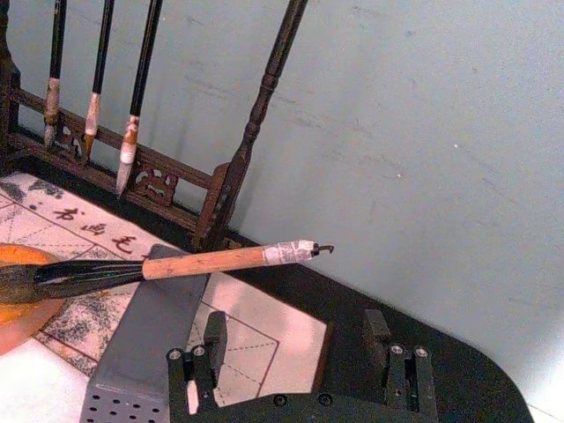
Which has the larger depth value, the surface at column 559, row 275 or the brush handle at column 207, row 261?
The surface at column 559, row 275.

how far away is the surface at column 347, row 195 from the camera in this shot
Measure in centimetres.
41.1 cm.

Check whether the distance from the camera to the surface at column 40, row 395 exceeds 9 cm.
Yes.

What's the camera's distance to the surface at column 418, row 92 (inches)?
13.9 in.

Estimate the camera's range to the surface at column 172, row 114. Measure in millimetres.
437 mm.

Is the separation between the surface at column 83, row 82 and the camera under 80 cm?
Yes.

